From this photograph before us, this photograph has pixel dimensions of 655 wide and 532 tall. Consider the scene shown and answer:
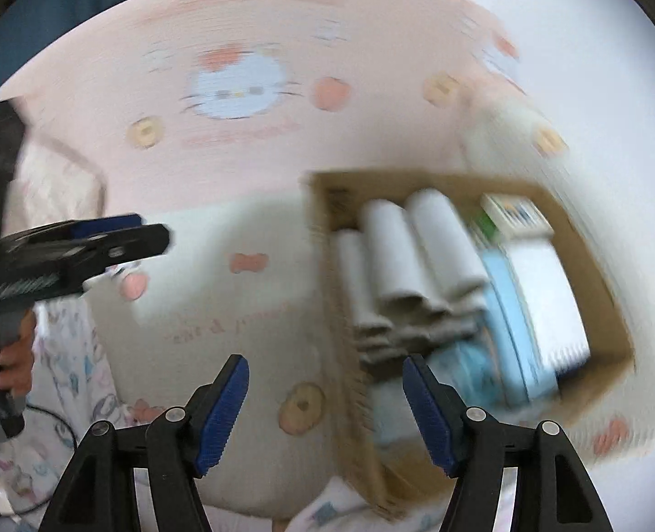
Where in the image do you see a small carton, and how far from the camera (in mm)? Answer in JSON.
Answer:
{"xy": [516, 216], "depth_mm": 237}

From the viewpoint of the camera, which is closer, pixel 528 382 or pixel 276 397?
pixel 528 382

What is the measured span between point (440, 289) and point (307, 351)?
0.745ft

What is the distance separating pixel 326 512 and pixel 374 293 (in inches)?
8.63

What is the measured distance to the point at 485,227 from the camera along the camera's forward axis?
0.854 feet

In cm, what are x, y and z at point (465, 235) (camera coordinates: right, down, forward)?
(11.6, -2.7, 21.5)

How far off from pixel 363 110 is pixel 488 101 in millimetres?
240

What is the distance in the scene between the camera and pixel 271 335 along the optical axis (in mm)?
381

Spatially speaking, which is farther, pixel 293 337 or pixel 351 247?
pixel 293 337

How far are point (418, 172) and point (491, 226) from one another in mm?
100

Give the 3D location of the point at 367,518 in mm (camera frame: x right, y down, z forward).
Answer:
(40, 241, 183)

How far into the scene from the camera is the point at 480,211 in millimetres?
266

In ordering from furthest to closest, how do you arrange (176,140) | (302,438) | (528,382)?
(176,140), (302,438), (528,382)

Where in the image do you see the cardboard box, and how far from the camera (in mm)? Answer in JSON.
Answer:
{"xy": [414, 181], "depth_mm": 236}

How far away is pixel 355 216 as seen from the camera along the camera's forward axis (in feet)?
0.813

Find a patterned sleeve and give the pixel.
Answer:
[72, 364]

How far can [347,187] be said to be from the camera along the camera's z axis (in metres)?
0.229

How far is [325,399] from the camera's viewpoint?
0.336 meters

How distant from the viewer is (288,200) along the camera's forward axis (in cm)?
52.1

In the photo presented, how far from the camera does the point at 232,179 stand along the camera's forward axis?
48.6 centimetres
